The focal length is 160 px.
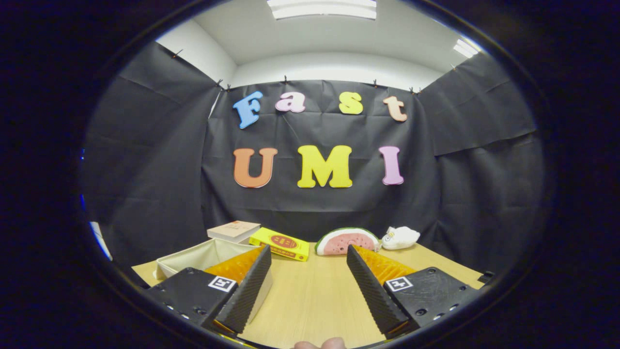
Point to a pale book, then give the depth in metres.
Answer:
(234, 230), 0.660 metres

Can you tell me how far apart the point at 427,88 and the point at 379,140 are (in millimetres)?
787

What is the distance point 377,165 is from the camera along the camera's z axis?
1.005m

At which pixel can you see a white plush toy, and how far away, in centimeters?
(401, 237), 61.2 centimeters

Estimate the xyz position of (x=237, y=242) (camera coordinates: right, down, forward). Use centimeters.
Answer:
(-34.1, 33.3, 57.1)

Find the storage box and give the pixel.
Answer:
(193, 259)

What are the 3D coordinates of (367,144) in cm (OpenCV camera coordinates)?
(37.2, -26.4, 103.5)

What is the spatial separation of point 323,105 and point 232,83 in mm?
1071

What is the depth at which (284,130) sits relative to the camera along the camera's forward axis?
3.497 ft

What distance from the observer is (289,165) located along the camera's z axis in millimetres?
1034

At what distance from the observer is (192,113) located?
0.804 meters

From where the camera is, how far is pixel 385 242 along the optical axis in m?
0.667

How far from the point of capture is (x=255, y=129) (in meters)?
1.075

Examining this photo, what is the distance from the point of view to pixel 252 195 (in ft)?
3.293

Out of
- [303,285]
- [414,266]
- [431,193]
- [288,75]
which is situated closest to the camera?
[303,285]

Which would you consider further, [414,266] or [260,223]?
[260,223]

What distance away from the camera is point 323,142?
1.035 metres

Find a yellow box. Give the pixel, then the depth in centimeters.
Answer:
(281, 244), 62.3 centimeters

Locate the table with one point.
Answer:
(310, 295)

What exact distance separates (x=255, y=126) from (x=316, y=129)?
47.1 cm

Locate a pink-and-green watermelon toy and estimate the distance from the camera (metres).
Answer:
(346, 241), 0.641 metres

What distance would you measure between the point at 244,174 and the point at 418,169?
1.256 metres

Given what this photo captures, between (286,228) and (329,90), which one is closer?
(286,228)
